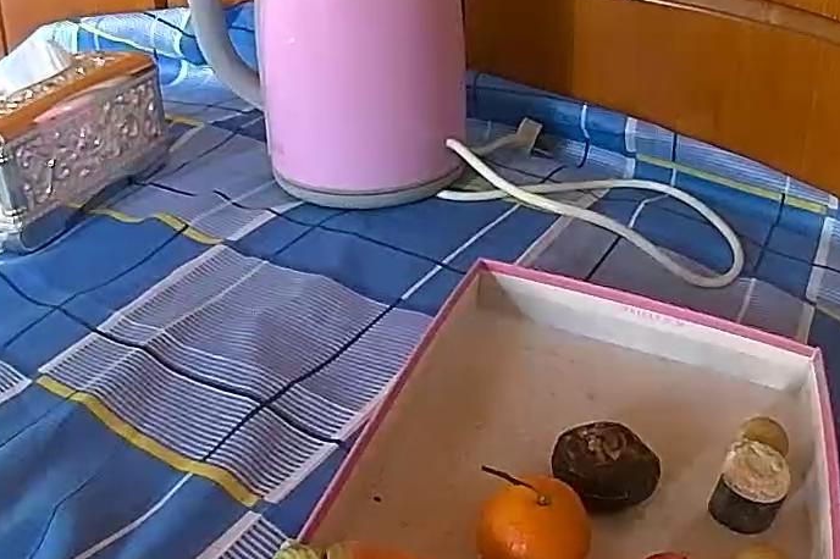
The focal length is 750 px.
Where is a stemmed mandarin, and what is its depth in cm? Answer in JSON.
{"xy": [534, 531], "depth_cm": 25.1}
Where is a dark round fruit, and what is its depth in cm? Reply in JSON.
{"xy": [606, 464], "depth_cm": 28.6}
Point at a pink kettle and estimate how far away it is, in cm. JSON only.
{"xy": [351, 37], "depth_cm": 44.0}
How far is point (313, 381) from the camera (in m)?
0.359
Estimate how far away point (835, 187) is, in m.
0.518
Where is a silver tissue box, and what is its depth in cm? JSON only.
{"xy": [45, 140], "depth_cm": 45.4}
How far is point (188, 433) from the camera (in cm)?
32.9
